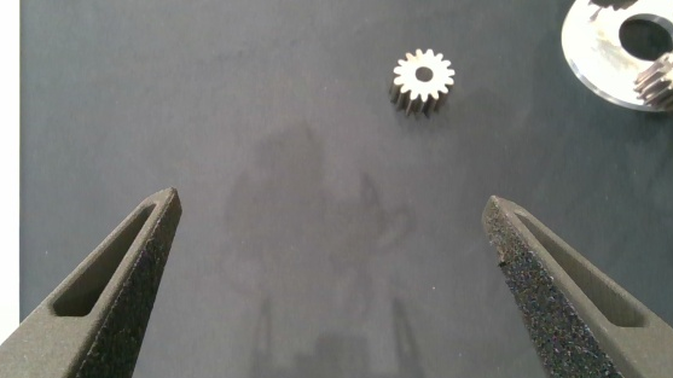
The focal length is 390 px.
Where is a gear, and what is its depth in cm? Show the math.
Pixel: (422, 85)
Opposite edges: (406, 111), (434, 54)
Size in pixels = √((434 - 406)² + (111 - 54)²) = 64 px
Actual size ≈ 5.3 cm
Distance from the camera = focal length × actual size / size in pixels = 390 × 5.3 / 64 = 32.3 cm
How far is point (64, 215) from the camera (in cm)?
35.8
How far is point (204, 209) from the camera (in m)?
0.352
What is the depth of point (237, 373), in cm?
31.5
